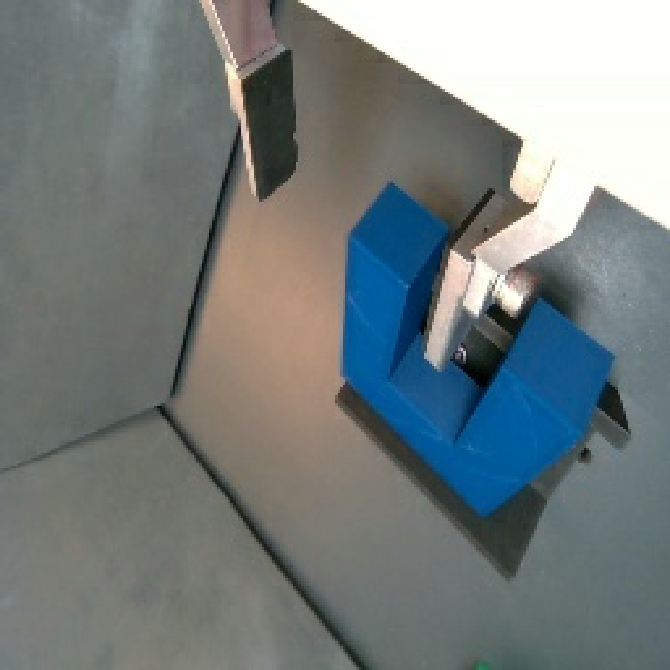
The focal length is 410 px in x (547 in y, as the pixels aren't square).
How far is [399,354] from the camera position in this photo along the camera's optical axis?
8.07 inches

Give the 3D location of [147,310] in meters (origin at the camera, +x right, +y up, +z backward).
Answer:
(-0.149, 0.015, -0.338)

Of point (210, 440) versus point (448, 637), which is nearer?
point (448, 637)

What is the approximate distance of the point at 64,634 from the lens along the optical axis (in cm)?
32.9

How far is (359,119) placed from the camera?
254mm

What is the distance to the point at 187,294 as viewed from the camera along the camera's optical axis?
33.8 cm

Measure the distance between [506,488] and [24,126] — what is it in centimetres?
33.6

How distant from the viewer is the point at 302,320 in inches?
11.74

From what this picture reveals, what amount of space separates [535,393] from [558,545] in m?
0.13

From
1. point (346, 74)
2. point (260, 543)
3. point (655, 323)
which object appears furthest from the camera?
point (260, 543)

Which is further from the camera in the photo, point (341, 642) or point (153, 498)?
point (153, 498)

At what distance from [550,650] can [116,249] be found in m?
0.36

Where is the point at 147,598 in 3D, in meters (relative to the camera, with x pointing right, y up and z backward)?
(-0.148, -0.163, -0.334)

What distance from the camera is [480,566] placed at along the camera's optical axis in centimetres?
25.7

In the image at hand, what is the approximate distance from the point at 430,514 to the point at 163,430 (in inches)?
9.87

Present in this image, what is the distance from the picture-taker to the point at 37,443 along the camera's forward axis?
372mm

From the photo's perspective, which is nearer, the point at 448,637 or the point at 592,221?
the point at 592,221

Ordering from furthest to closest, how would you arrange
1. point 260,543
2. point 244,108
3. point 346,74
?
1. point 260,543
2. point 346,74
3. point 244,108

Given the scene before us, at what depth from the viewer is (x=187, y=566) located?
0.34m

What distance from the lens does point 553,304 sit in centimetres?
21.6

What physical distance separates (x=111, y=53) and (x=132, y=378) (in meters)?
0.20

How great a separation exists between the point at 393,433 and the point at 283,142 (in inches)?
5.61

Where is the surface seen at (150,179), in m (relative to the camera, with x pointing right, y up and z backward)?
(-0.130, 0.085, -0.298)
